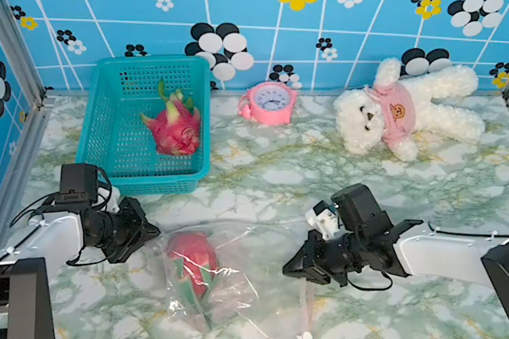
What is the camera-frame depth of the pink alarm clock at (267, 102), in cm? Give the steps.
Actual size ≈ 13.8 cm
Edge pixels: (238, 102), (296, 102)
Size in pixels = 296 − 238 = 58 px
Focal length ≈ 500 px
Distance from the camera = focal length × actual size ÷ size in pixels = 500 × 13.8 ÷ 58 = 119.0 cm
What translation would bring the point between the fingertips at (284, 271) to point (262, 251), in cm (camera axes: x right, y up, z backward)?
-3.7, 2.3, -5.9
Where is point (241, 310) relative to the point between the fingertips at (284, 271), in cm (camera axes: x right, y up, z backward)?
-7.8, -5.1, 5.4
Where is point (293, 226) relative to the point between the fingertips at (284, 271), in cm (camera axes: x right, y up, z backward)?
2.4, 6.8, -8.3
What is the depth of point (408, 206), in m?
1.027
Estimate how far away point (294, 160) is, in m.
1.103
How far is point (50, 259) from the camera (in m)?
0.567
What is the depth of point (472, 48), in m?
1.156
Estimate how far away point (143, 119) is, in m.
1.075
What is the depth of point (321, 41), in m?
1.163
